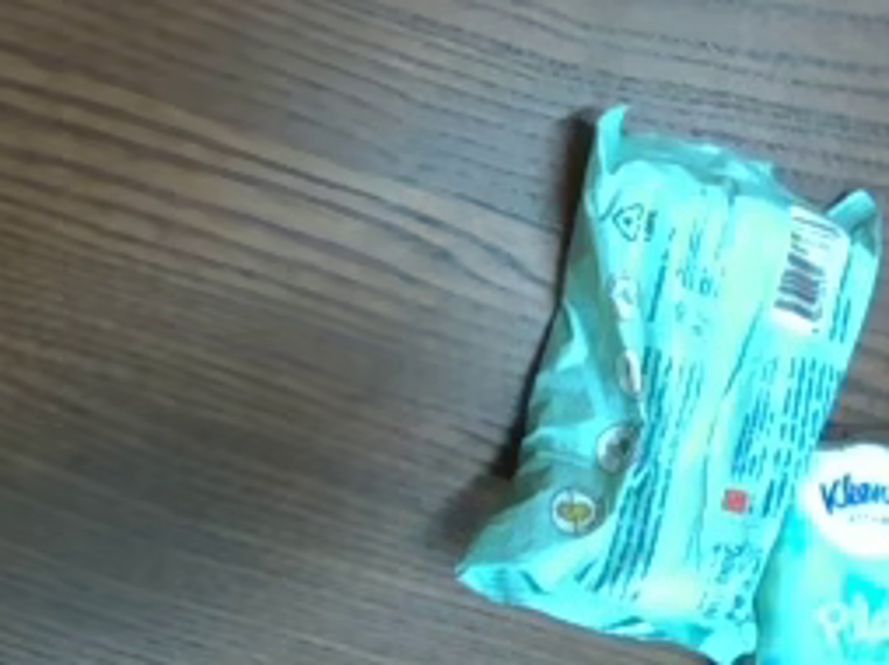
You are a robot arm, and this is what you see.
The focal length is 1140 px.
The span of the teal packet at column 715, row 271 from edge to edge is 0.07 m.
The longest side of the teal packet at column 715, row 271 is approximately 0.12 m.
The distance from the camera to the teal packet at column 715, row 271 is 0.27 m.
